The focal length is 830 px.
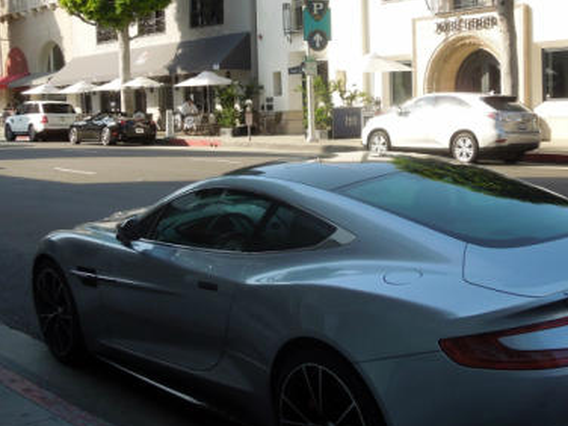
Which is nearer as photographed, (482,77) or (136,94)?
(482,77)

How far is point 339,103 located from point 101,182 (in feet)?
51.6

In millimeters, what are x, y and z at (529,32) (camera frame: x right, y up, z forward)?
(7498, 5510, 24849)

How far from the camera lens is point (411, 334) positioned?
3.03 meters

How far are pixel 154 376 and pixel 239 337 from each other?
0.96m

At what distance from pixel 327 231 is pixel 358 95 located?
86.6 feet

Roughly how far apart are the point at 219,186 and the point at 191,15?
35432 millimetres

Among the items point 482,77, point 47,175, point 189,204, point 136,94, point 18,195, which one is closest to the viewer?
point 189,204

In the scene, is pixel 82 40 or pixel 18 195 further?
pixel 82 40

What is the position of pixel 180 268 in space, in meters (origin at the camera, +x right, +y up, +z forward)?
(-0.52, -0.28, 4.23)

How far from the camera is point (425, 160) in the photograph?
4662 mm

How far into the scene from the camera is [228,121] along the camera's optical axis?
33532 millimetres

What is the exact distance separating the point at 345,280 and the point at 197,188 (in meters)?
1.46

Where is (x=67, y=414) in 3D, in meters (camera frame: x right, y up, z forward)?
(-1.15, -1.07, 4.50)

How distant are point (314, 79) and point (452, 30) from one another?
535cm

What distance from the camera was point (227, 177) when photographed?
4520 millimetres

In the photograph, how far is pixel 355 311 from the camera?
322cm

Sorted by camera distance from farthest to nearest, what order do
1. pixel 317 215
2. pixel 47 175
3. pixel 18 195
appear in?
pixel 47 175, pixel 18 195, pixel 317 215

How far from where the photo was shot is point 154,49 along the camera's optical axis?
40.4 meters

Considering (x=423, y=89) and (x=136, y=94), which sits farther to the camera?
(x=136, y=94)

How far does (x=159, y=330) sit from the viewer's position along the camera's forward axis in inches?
174

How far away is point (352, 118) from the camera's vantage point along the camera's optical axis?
93.7 feet

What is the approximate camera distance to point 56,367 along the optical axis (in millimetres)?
5605
